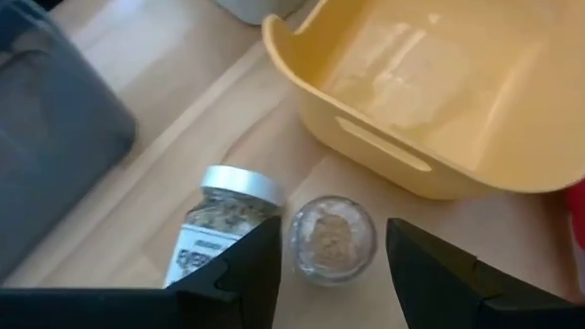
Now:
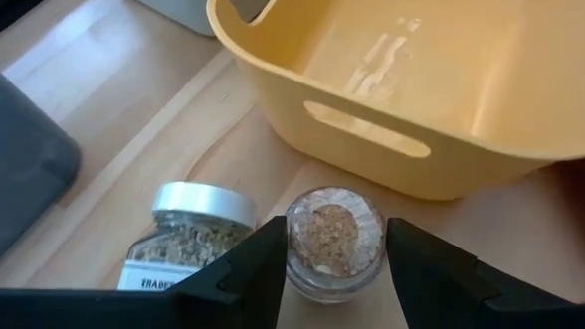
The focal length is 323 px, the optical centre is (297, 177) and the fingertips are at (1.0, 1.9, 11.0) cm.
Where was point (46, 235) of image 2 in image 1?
[108, 191]
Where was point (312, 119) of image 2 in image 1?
[340, 127]
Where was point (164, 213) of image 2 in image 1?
[211, 189]
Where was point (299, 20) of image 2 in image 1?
[336, 22]
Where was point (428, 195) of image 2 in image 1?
[427, 194]
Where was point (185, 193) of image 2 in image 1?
[228, 176]
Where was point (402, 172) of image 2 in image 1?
[408, 176]
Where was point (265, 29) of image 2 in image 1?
[306, 37]
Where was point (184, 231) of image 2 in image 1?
[227, 205]
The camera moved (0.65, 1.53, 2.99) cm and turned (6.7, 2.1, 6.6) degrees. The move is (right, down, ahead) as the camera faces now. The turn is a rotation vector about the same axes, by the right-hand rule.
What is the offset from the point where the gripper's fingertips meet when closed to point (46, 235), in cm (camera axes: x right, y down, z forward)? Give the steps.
In image 1: (108, 191)
Lens distortion: small
Without the rotation = (108, 191) rotated by (-6.7, -2.1, -6.6) degrees = (94, 253)
Shift in x = 94 - 46 = 48 px
Pixels from centre = 94 - 297 = -203 px
Depth = (focal length * move right - pixels from centre * move ahead) / shift = (323 * 0.65 - (-203) * 2.99) / 48 = (209.95 - (-606.97)) / 48 = 816.92 / 48 = 17.0 cm
Right of the camera ≈ -13.4 cm
Down from the camera ≈ 3.1 cm
From the fingertips = (right, down, depth) - fingertips = (-13.4, 3.1, 17.0) - (1.0, 1.9, 11.0) = (-14.4, 1.2, 6.0) cm
Between the fingers? no
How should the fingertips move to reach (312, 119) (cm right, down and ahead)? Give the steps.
In image 1: (340, 127)
Lens distortion: small
Without the rotation = (340, 127) rotated by (-6.7, -2.1, -6.6) degrees = (324, 161)
Shift in y = 161 - 119 = 42 px
Pixels from centre = 161 - 177 = -16 px
Depth = (focal length * move down - pixels from centre * move ahead) / shift = (323 * 1.53 - (-16) * 2.99) / 42 = (494.19 - (-47.84)) / 42 = 542.03 / 42 = 12.9 cm
Right of the camera = (x - centre x) * depth / focal length = (312 - 297) * 12.9 / 323 = 0.6 cm
Down from the camera = (y - centre y) * depth / focal length = (119 - 177) * 12.9 / 323 = -2.3 cm
From the fingertips = (right, down, depth) - fingertips = (0.6, -2.3, 12.9) - (1.0, 1.9, 11.0) = (-0.4, -4.2, 1.9) cm
Between the fingers? no
